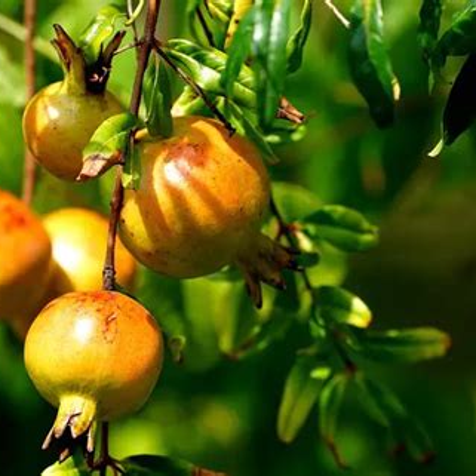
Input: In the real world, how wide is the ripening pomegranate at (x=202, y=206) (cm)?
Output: It measures about 5.5 centimetres.
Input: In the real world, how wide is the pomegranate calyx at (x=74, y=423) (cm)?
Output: It measures about 1.4 centimetres.
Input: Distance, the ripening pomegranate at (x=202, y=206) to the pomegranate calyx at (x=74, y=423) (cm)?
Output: They're about 8.7 centimetres apart.
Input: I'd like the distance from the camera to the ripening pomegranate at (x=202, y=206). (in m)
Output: The depth is 0.742 metres.
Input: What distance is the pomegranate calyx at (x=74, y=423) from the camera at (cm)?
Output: Somewhere near 72.1 centimetres.
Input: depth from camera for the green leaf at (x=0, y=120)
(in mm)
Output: About 1032 millimetres from the camera.
